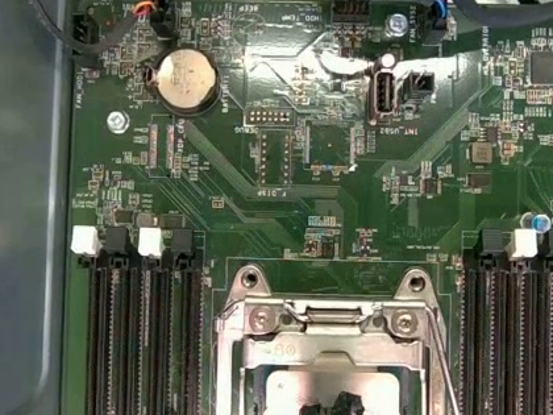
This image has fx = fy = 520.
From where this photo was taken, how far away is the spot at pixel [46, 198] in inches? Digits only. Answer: 6.8
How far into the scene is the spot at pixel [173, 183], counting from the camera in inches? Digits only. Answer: 7.1
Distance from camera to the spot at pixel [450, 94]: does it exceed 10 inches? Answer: no
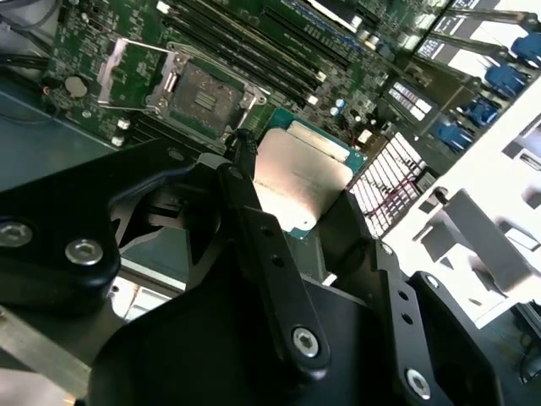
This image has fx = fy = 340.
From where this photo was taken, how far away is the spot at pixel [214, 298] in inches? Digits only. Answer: 2.9
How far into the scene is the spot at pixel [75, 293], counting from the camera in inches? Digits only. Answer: 2.4
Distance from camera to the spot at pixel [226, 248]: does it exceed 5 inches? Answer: no
